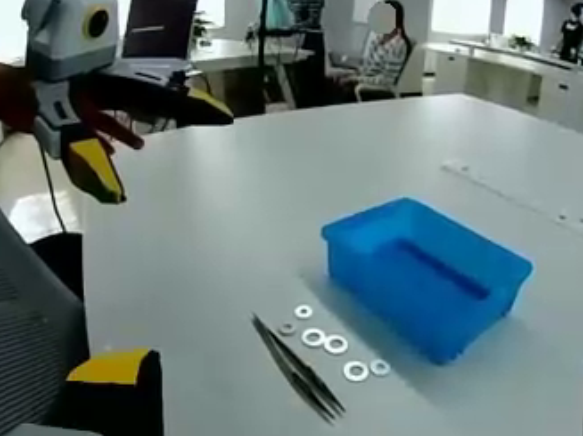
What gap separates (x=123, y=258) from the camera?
1.344ft

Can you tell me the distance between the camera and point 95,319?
0.324 metres

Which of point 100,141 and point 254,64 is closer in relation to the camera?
point 100,141

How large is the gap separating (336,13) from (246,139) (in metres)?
4.043

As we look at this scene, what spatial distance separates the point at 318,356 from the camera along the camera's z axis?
28.8 centimetres

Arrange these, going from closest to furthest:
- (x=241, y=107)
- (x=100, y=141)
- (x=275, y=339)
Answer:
(x=100, y=141)
(x=275, y=339)
(x=241, y=107)

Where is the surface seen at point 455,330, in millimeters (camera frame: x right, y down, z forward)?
(111, 81, 238)

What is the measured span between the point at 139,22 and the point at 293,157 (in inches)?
27.90

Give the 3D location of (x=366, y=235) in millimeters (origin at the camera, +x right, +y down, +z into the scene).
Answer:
(78, 19, 391)

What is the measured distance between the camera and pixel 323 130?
80.0 cm

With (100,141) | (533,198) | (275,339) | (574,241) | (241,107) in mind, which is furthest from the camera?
(241,107)

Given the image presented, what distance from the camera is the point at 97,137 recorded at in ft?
0.785

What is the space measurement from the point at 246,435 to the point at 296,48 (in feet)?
8.093

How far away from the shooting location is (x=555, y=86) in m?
2.059

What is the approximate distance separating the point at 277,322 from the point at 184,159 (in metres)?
0.435

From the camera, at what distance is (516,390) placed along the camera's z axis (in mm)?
231

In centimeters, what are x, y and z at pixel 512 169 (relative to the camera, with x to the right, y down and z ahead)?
(39.8, -8.5, 59.6)

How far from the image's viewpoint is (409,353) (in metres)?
0.283

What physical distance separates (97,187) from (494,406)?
1.042 ft

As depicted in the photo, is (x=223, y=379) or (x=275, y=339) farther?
(x=275, y=339)

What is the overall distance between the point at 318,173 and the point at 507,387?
1.429 feet

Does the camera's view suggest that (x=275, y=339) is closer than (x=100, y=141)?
No

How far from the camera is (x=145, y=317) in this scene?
0.330 m
